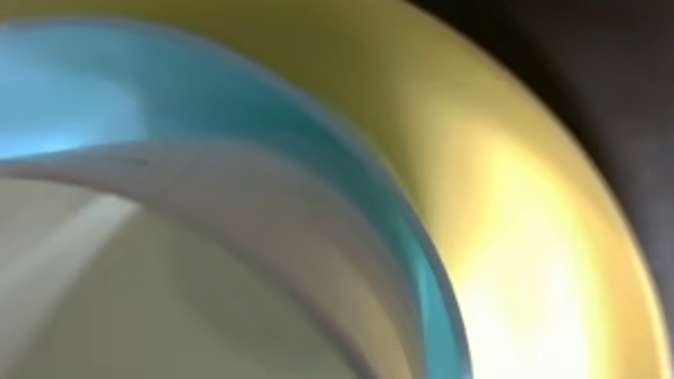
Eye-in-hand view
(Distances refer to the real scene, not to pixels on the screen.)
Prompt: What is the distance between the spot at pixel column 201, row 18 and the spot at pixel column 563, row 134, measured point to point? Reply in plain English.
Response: About 2.8 inches apart.

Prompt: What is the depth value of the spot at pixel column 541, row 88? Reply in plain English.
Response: Its depth is about 5.6 inches.

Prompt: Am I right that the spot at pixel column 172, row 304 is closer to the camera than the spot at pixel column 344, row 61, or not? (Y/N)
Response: N.

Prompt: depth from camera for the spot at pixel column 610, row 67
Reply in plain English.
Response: Around 5.4 inches.

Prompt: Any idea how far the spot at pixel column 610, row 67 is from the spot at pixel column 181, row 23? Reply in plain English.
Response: Around 3.3 inches, point to point.

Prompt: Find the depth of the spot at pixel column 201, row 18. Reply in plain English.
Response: Its depth is about 5.5 inches.

